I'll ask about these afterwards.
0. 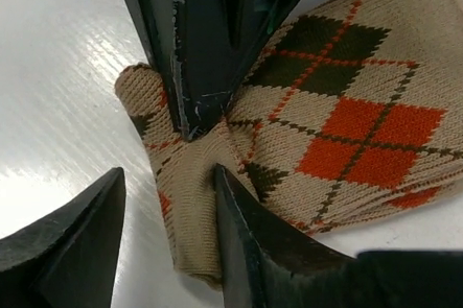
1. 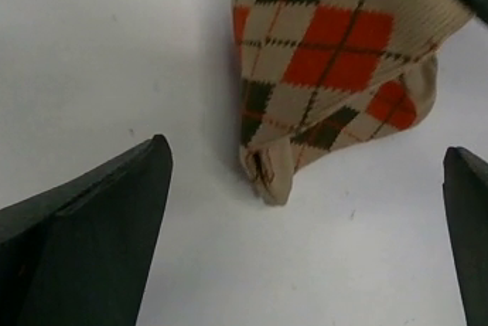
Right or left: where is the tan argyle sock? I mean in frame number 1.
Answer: Right.
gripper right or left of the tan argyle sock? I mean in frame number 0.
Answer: Left.
